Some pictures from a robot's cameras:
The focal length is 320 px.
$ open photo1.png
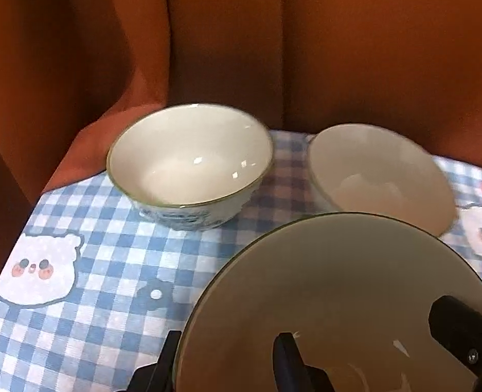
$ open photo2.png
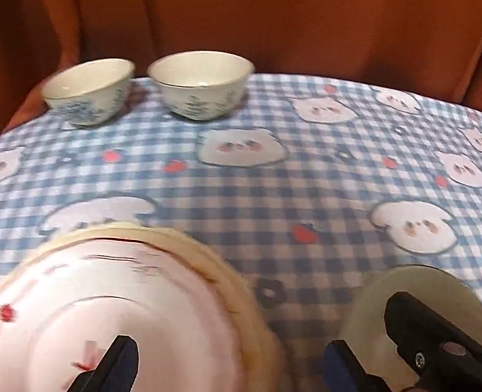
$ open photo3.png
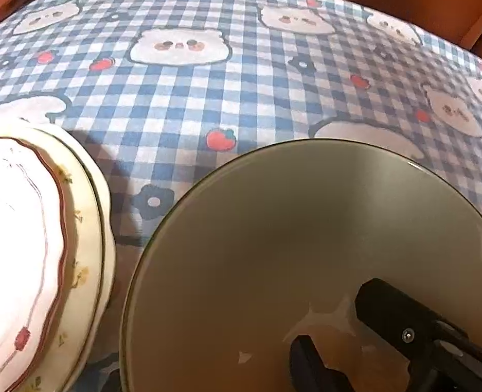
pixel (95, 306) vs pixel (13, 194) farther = pixel (13, 194)
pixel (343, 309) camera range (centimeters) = 12.5
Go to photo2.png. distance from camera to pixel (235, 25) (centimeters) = 45.5
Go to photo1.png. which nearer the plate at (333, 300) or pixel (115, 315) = plate at (333, 300)
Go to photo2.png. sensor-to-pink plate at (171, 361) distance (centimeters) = 16.9
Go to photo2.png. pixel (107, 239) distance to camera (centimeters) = 20.4
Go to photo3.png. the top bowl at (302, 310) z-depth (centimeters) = 12.3
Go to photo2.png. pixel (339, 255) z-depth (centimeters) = 26.9
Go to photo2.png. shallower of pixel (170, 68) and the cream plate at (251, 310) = cream plate at (251, 310)
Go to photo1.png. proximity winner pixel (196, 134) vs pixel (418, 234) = pixel (418, 234)
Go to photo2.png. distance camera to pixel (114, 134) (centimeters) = 38.2
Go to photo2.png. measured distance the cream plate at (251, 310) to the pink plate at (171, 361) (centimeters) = 5.9
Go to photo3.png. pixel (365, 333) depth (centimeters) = 12.2
